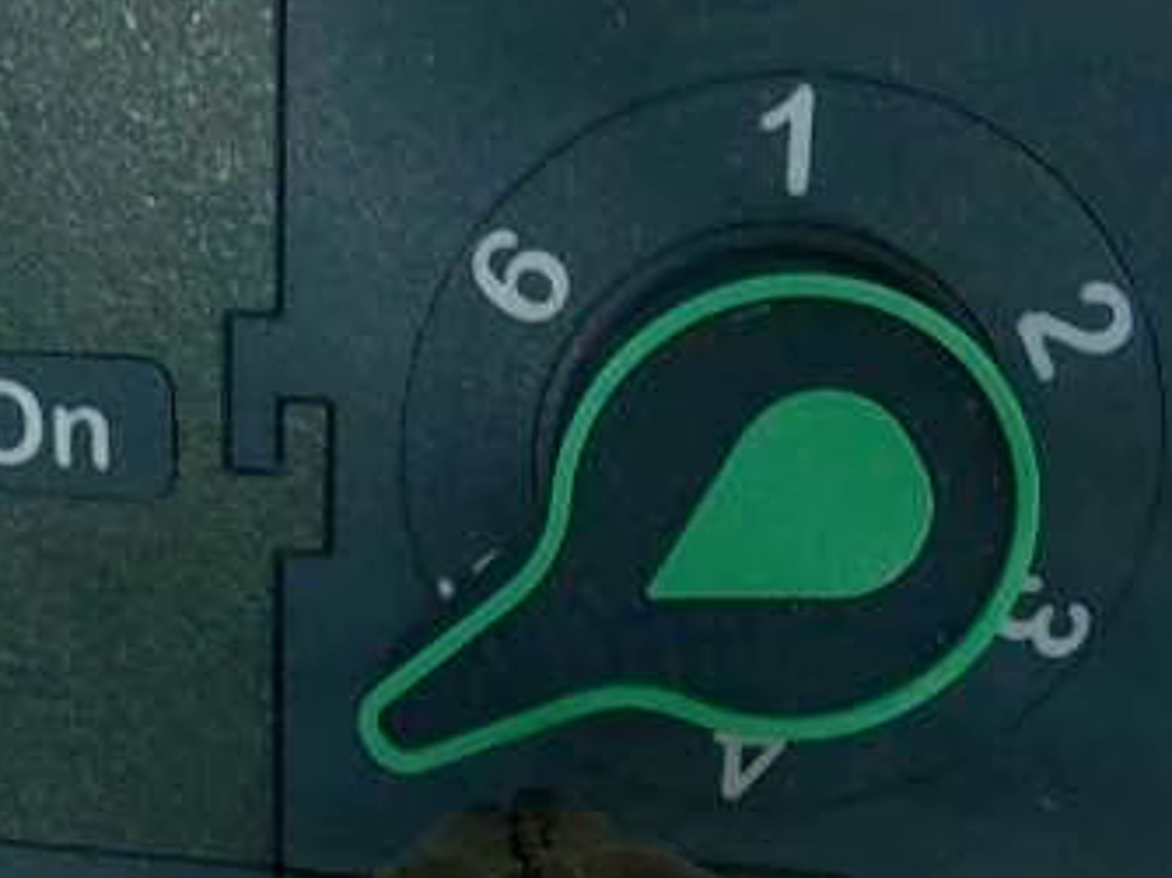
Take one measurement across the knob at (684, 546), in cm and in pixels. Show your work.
Actual size ≈ 3.9 cm
Opposite edges: (554, 456), (919, 709)
Size in the image = √((919 − 554)² + (709 − 456)²) = 444 px
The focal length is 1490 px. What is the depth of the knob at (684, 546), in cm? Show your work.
Distance = focal length × actual size ÷ size in the image = 1490 × 3.9 ÷ 444 = 13.1 cm
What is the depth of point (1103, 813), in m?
0.152
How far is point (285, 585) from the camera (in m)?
0.158
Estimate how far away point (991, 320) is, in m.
0.140
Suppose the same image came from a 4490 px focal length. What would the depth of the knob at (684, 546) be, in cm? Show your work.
Distance = focal length × actual size ÷ size in the image = 4490 × 3.9 ÷ 444 = 39.4 cm
